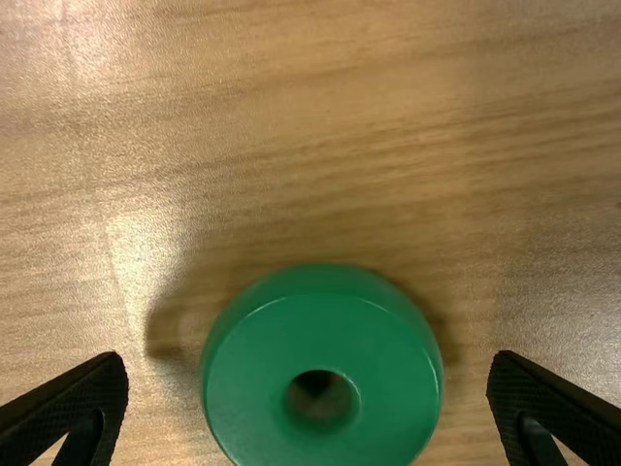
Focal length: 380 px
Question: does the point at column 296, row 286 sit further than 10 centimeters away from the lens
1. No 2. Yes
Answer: 1. No

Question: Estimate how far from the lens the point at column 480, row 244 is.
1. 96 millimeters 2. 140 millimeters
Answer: 1. 96 millimeters

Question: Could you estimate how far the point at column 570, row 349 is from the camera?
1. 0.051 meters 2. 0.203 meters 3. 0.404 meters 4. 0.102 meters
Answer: 4. 0.102 meters

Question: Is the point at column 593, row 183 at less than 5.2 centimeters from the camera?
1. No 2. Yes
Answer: 1. No

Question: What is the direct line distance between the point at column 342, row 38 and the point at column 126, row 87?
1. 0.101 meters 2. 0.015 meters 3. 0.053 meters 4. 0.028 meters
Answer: 3. 0.053 meters

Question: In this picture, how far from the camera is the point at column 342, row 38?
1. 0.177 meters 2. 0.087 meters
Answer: 2. 0.087 meters

